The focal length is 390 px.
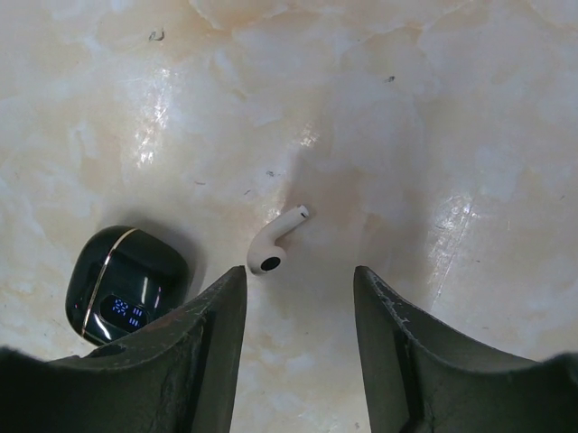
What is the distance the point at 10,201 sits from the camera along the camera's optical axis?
0.180m

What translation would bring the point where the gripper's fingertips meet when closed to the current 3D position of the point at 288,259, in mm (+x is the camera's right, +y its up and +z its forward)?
(-5, 4, 9)

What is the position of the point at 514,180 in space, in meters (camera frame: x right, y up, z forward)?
(0.079, 0.012, 0.132)

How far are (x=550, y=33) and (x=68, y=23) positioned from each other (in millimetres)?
172

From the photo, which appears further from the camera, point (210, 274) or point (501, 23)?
point (210, 274)

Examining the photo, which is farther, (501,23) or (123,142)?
(123,142)

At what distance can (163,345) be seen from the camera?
7.5 cm

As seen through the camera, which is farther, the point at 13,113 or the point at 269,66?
the point at 13,113

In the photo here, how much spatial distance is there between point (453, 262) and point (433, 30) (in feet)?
0.270

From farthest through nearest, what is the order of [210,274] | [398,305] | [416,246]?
[210,274] → [416,246] → [398,305]

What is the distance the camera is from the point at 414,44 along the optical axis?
0.128m

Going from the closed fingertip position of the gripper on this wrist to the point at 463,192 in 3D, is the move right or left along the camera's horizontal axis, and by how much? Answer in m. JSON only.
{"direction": "right", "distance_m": 0.058}

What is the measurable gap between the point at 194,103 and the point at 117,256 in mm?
64

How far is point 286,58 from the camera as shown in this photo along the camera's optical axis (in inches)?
5.46

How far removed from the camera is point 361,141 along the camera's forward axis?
140 mm

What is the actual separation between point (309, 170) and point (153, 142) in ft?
0.208

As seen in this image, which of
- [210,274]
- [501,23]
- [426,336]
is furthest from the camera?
[210,274]

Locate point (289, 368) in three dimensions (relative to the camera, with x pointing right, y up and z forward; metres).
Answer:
(0.000, -0.067, 0.170)

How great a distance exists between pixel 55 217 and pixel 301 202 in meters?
0.111

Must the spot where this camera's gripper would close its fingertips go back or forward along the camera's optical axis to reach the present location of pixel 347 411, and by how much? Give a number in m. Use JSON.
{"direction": "forward", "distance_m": 0.021}

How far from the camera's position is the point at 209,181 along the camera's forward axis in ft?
0.514

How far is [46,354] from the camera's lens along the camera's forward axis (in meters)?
0.199

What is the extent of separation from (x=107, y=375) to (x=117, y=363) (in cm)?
1.8

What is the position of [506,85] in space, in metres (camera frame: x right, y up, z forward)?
(0.072, 0.044, 0.125)

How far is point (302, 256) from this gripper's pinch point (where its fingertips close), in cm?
0.9

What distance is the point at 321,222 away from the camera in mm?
151

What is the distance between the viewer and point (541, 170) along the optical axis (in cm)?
12.9
